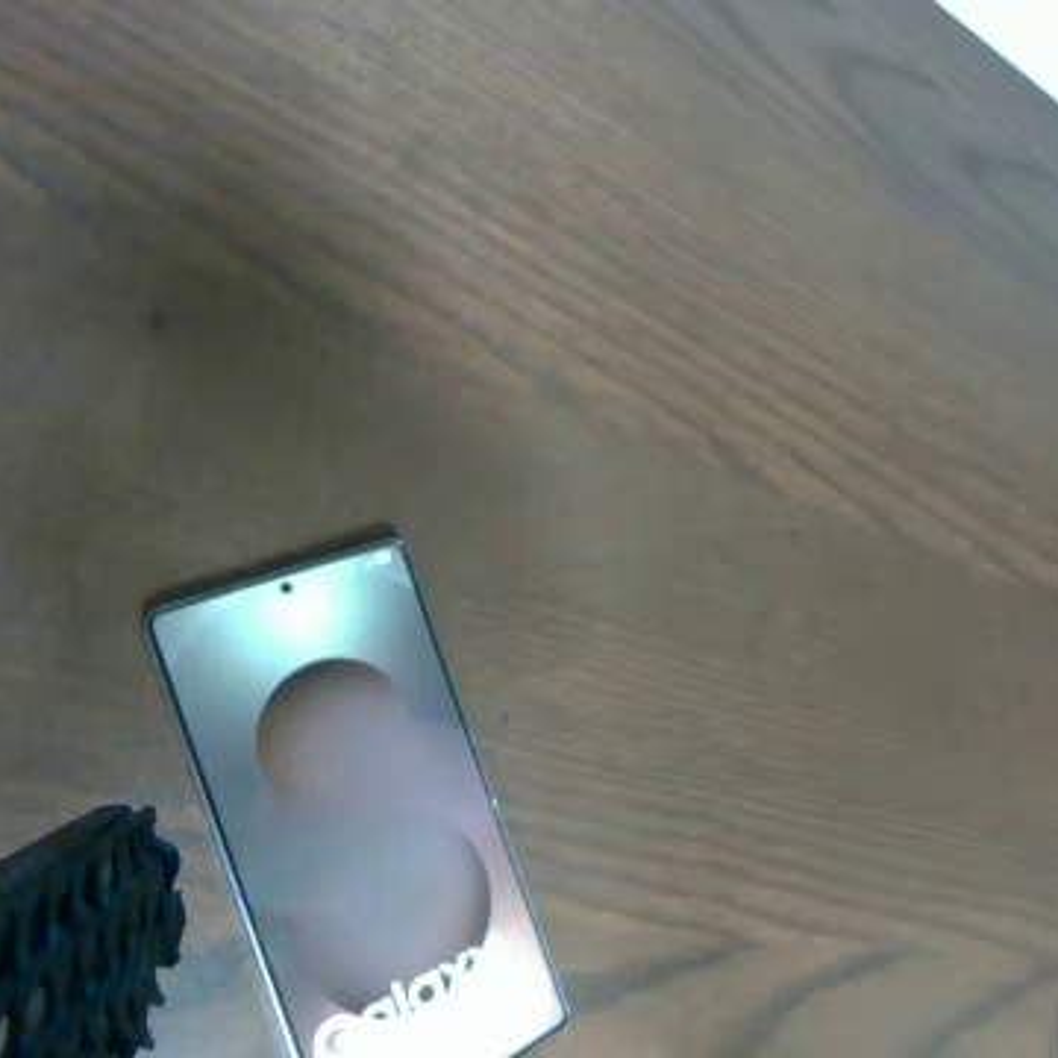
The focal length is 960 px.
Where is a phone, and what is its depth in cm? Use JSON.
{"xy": [360, 833], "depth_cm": 27.9}
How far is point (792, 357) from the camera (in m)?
0.434
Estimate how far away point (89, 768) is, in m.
0.248
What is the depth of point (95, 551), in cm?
26.0
